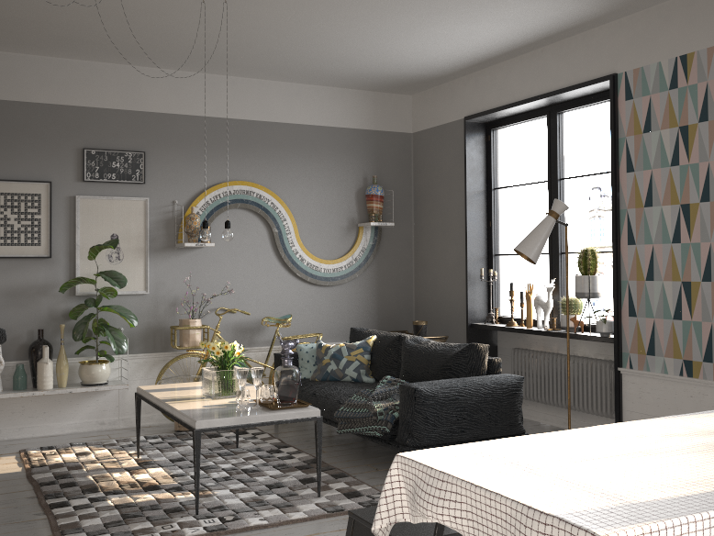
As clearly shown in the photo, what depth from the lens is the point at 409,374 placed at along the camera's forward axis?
5.82 meters

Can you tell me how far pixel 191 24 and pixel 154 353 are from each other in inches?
108

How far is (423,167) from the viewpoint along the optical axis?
25.7 feet

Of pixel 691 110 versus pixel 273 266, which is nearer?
pixel 691 110

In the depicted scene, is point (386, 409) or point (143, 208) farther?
point (143, 208)

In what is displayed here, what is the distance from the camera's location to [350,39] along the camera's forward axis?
6025 mm

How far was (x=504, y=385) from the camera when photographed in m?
5.17

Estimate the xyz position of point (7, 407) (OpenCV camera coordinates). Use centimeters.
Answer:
(-269, 108, 637)

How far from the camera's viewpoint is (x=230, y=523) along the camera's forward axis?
4120 mm

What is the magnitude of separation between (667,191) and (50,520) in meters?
4.11

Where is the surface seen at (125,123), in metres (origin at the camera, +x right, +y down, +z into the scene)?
(-1.92, -1.20, 6.76)

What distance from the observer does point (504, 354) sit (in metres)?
7.19

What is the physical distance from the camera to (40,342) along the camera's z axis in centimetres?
632

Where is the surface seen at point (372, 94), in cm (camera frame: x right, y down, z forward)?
(15, -168, 782)

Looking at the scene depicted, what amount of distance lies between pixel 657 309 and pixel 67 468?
13.0ft

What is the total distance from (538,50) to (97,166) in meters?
3.66

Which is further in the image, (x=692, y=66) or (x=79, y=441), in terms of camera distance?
(x=79, y=441)

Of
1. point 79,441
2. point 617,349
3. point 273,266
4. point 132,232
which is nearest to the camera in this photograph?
point 617,349

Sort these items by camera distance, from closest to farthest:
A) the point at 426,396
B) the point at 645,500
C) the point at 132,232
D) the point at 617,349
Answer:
the point at 645,500 → the point at 426,396 → the point at 617,349 → the point at 132,232

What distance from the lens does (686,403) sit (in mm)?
5066

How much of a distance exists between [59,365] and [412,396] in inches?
117

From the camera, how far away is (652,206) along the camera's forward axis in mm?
5292

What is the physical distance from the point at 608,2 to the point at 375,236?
3.31 meters
